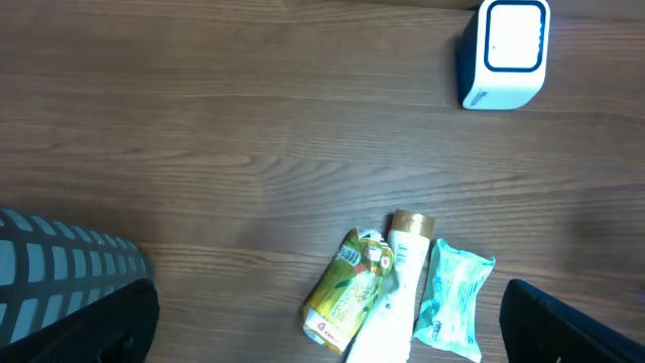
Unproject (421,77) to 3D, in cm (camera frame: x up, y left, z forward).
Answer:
(15.2, -13.9, 46.9)

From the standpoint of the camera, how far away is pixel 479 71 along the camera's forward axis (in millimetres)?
403

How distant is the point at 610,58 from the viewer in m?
0.48

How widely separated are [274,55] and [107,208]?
1.006ft

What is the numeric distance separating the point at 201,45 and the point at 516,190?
487 millimetres

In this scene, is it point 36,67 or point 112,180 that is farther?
point 36,67

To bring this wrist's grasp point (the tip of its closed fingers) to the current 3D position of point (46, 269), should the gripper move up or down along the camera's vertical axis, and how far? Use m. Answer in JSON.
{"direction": "down", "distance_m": 0.027}

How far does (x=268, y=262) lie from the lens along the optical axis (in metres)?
0.41

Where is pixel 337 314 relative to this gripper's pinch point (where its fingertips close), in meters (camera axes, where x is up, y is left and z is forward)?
(-0.109, -0.015, 0.261)

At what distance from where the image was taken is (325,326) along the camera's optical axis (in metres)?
0.35

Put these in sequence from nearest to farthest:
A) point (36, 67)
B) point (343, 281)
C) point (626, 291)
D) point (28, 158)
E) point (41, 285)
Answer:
point (41, 285) < point (343, 281) < point (626, 291) < point (28, 158) < point (36, 67)

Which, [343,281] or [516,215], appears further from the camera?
[516,215]

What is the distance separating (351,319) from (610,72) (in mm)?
513

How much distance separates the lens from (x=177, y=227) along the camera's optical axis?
1.375 feet

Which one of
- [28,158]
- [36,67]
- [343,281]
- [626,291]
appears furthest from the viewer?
[36,67]

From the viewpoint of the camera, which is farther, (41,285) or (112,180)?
(112,180)

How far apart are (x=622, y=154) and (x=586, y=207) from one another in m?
0.10

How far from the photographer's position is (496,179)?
0.44m

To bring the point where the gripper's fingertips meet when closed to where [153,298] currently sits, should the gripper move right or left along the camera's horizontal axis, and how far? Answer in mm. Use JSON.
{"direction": "left", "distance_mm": 48}

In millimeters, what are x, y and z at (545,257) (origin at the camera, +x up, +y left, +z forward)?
(-96, -285, 417)

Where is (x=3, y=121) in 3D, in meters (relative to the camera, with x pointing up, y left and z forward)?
(0.085, 0.442, 0.447)

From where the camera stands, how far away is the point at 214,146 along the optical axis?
443mm

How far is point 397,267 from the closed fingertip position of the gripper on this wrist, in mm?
291

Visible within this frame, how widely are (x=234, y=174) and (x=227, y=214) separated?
0.05m

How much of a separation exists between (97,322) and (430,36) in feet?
1.72

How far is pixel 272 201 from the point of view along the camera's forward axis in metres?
0.43

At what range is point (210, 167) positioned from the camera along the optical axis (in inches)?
17.18
